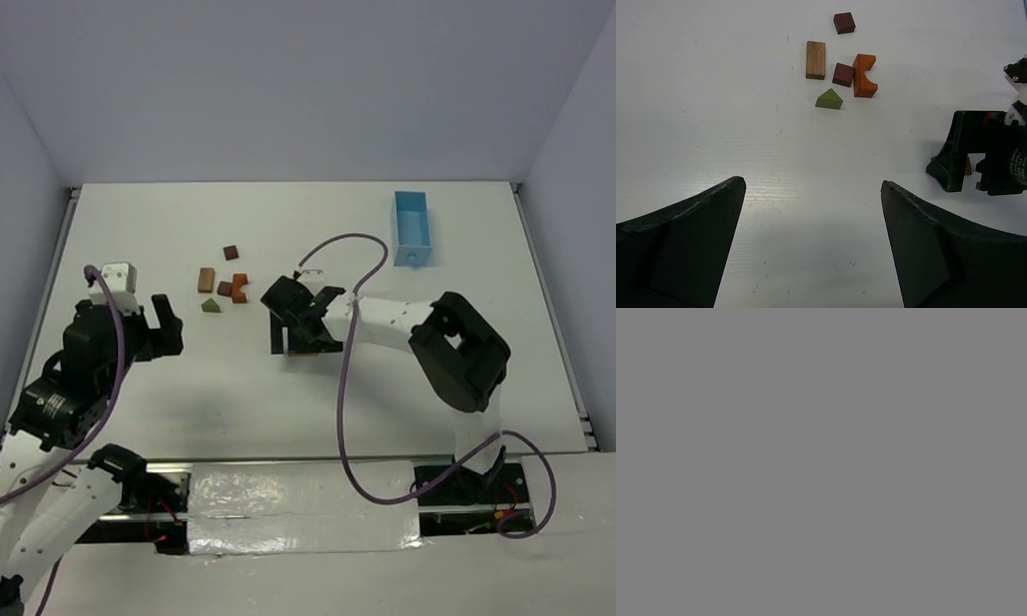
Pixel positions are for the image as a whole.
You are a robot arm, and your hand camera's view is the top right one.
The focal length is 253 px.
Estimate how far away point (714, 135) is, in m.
0.356
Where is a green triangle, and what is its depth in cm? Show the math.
Pixel: (829, 98)
Edge pixels: (818, 97), (842, 100)
Apparent size = sqrt((842 - 818)**2 + (100 - 97)**2) = 24 px
True size ~ 3.5 cm
Depth = focal length * true size / apparent size = 253 * 3.5 / 24 = 36.9 cm
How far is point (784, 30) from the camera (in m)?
0.410
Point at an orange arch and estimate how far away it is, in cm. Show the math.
Pixel: (862, 76)
Edge pixels: (864, 54), (866, 97)
Apparent size = sqrt((866 - 864)**2 + (97 - 54)**2) = 43 px
True size ~ 6.6 cm
Depth = focal length * true size / apparent size = 253 * 6.6 / 43 = 38.8 cm
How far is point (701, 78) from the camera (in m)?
0.372
